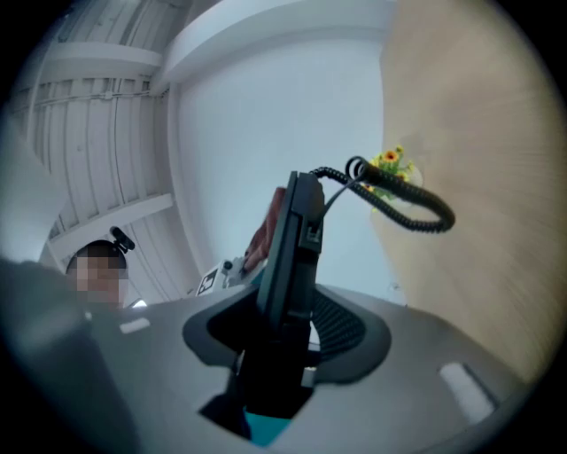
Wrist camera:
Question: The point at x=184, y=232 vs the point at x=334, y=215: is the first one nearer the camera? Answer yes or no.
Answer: no

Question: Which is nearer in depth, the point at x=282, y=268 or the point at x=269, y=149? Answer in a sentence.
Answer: The point at x=282, y=268 is closer to the camera.

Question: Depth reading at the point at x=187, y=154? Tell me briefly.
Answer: Depth: 1061 mm.

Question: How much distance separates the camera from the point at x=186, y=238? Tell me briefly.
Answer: Around 1387 mm.

